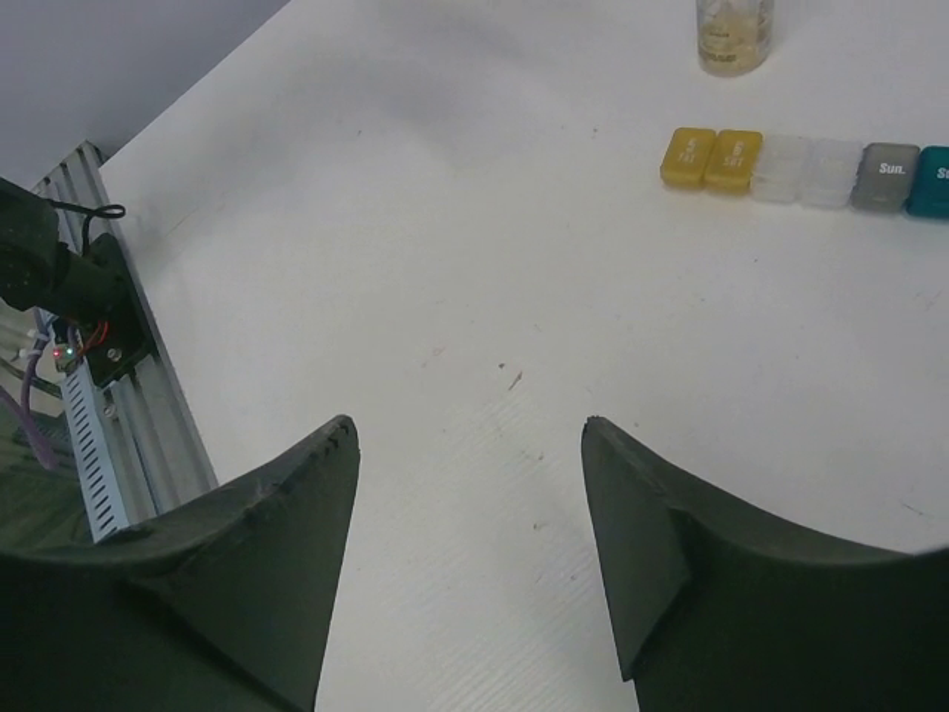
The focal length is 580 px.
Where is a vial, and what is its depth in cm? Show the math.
Position in the image: (733, 25)
Edges: (699, 37), (770, 37)
Size in pixels = 770 - 699 = 71 px
Actual size ≈ 4.9 cm
Depth = focal length * actual size / size in pixels = 580 * 4.9 / 71 = 40.0 cm
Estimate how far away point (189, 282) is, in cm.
56.7
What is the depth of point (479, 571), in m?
0.354
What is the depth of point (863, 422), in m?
0.310
